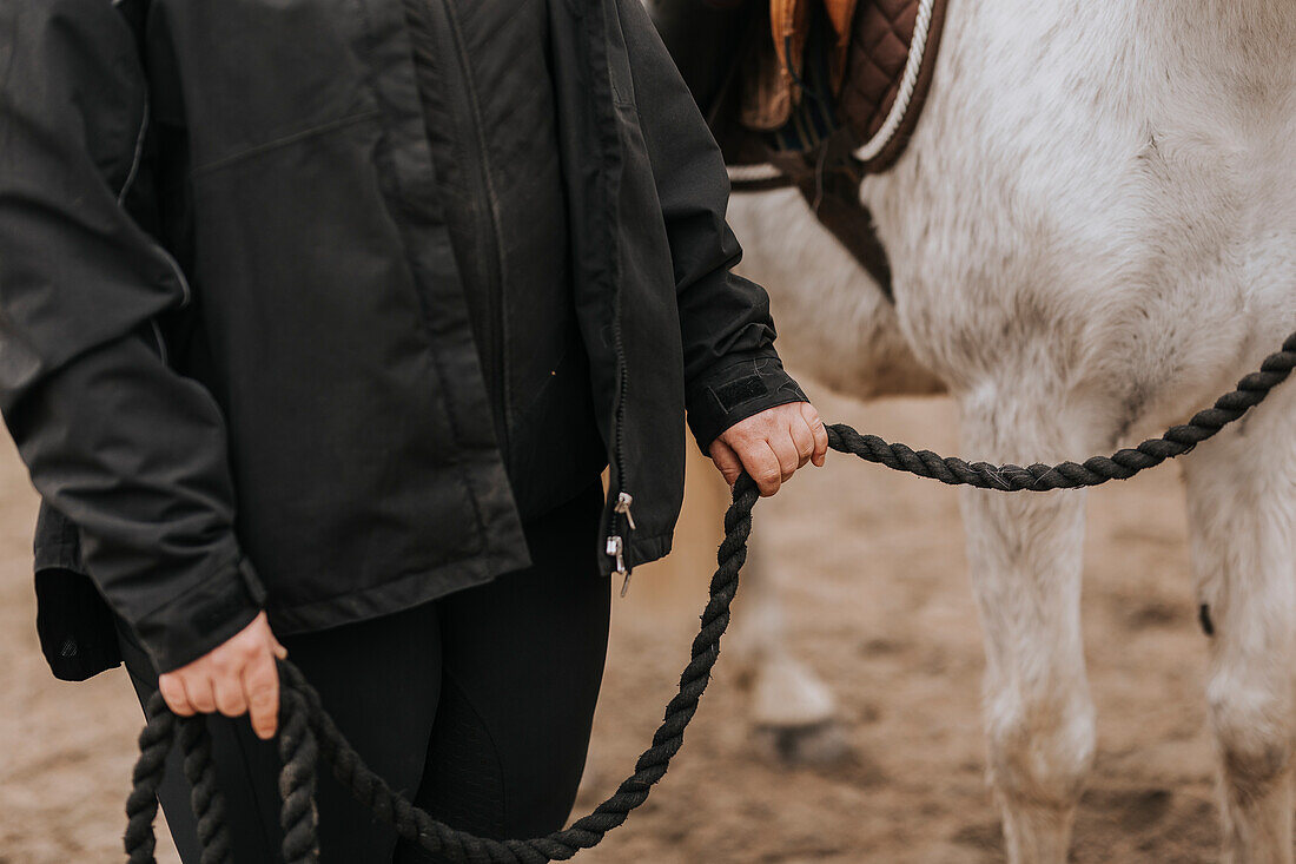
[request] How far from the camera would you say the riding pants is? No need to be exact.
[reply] 1.4 metres
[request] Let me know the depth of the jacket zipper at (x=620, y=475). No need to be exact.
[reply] 1.4 metres
